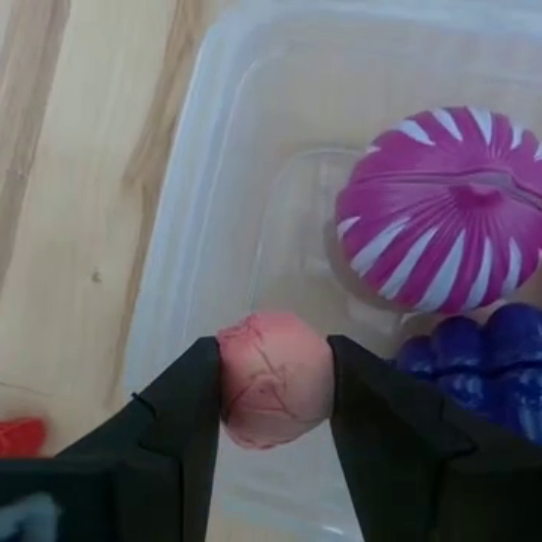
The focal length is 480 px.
If the arm adds an item to the right end of the row formed by the red strawberry @ (14, 437) and the toy produce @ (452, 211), which one does it go next to, the red strawberry @ (14, 437) or the toy produce?
=> the toy produce
Sweeping your eyes right to left across the picture, which one do you see second, the toy produce or the red strawberry @ (14, 437)?
=> the red strawberry
